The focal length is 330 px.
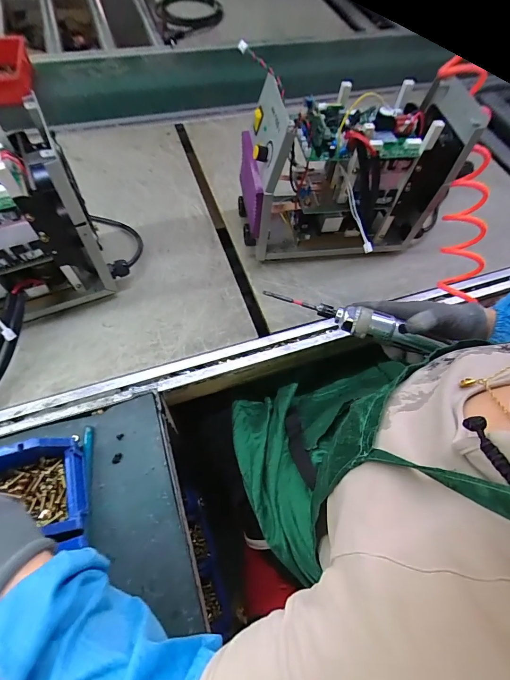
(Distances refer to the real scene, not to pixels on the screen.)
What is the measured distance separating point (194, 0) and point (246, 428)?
1.301 metres

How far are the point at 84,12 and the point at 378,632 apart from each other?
221.2 cm

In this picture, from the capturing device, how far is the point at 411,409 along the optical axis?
26.3cm

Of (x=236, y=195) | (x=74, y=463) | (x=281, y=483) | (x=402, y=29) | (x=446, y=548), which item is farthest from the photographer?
(x=402, y=29)

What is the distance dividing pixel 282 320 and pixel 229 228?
225mm

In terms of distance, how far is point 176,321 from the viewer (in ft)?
1.763

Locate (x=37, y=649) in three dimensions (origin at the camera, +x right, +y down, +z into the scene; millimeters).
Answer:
(-138, 196, 210)

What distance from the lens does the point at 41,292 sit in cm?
51.0

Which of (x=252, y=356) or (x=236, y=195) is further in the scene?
(x=236, y=195)

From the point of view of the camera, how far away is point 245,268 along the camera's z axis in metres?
0.601

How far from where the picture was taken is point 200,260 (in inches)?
23.47

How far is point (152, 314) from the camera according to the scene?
0.538 meters

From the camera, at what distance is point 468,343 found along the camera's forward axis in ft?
1.051

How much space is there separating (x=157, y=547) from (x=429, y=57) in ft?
3.940

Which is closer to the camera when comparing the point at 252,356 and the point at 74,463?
the point at 74,463

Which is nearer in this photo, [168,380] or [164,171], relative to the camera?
[168,380]

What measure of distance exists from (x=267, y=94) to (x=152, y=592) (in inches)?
24.23

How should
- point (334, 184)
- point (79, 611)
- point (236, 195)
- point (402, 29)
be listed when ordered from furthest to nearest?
point (402, 29), point (236, 195), point (334, 184), point (79, 611)

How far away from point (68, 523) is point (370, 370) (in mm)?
529

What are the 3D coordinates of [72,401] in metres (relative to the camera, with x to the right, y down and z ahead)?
(-0.258, 0.087, 0.468)

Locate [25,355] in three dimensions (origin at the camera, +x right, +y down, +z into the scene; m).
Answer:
(-0.343, 0.024, 0.495)

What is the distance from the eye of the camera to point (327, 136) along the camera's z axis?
0.445 meters

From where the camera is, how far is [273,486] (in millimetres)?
448
